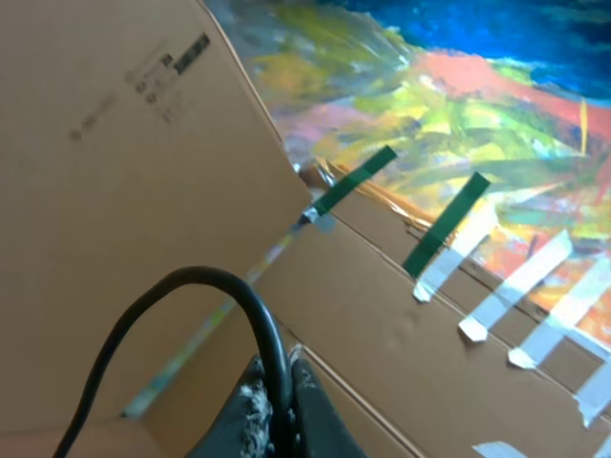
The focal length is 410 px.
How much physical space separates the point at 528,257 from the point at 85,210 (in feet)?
3.08

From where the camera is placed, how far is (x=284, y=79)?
52.84 inches

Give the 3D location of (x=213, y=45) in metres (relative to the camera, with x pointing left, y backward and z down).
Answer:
(0.132, -0.584, -0.263)

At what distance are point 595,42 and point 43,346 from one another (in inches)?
57.57

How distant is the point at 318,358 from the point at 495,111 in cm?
80.1

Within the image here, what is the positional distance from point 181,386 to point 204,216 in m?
0.54

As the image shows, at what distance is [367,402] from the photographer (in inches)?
37.75

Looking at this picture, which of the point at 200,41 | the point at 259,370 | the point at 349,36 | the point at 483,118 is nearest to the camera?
the point at 259,370

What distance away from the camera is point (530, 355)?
0.92 metres

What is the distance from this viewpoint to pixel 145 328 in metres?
0.88

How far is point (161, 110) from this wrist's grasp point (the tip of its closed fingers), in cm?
56.1

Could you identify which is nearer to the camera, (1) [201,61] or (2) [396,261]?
(1) [201,61]

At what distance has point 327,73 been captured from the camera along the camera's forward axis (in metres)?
1.31

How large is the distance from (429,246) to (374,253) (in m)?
0.14

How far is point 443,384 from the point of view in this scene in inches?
36.93

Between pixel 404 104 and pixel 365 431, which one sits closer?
pixel 365 431

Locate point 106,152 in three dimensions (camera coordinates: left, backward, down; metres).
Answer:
(0.271, -0.549, -0.105)

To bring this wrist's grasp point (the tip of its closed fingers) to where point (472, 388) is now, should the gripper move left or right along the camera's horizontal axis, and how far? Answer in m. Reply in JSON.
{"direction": "right", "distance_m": 0.373}

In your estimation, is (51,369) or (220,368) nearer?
(51,369)

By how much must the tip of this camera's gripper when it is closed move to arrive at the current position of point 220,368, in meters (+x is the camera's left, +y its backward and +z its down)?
(0.215, -0.968, 0.328)

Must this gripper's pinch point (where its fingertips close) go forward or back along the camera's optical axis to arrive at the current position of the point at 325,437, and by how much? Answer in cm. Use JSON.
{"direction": "back", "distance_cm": 3.6}

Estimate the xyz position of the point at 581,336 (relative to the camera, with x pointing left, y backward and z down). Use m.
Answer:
(-0.595, -0.915, 0.233)

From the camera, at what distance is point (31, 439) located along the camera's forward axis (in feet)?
2.45

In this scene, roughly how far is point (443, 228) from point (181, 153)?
688mm

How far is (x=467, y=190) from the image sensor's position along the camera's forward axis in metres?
1.08

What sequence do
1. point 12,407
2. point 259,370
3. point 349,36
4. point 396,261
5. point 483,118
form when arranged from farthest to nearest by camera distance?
point 349,36 → point 483,118 → point 396,261 → point 12,407 → point 259,370

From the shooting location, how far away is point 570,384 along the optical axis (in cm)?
89.0
